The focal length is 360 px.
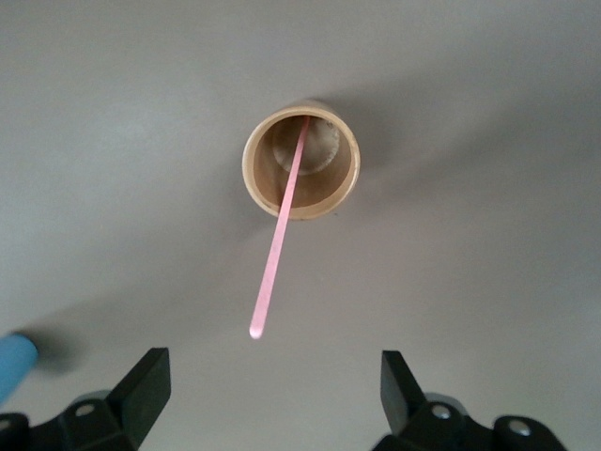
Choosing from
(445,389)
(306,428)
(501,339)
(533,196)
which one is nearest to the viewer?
(533,196)

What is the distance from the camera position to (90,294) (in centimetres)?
45.7

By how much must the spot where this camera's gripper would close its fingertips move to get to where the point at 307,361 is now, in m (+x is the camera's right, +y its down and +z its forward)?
(0.017, 0.118, 0.316)

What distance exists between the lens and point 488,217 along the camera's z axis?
1.291 ft

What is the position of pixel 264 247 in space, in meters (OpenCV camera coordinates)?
(-0.044, 0.024, 0.421)

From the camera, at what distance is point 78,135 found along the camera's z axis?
1.251ft

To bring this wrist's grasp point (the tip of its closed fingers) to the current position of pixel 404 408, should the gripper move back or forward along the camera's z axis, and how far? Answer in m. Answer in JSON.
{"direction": "back", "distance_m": 0.048}

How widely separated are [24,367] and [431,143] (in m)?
0.563

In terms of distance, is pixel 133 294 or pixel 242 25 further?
pixel 133 294

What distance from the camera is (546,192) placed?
38.0 cm

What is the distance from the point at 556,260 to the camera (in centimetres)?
40.9

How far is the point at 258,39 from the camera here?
1.113 ft

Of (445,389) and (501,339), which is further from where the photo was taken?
(445,389)

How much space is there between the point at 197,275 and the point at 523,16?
0.424 meters

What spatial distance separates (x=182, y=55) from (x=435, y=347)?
442 mm

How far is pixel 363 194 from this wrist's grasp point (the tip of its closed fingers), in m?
0.257

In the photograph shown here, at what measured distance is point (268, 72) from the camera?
0.350 meters

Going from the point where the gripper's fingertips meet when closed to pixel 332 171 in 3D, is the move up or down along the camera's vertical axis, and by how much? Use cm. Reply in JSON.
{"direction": "up", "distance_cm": 11.0}

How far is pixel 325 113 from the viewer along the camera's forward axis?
0.790ft

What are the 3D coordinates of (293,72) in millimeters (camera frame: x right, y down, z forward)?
(-9, -148, 349)

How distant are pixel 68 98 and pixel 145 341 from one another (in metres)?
0.307

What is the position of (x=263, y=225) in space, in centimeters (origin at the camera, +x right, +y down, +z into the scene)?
(-4.4, -0.1, 41.0)

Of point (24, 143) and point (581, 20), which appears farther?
point (24, 143)

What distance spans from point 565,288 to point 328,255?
0.926 ft

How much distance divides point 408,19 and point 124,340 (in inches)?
19.71

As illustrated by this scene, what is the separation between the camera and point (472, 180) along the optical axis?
0.379 m

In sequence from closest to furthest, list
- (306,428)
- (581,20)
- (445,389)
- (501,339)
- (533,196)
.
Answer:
(581,20) → (533,196) → (501,339) → (445,389) → (306,428)
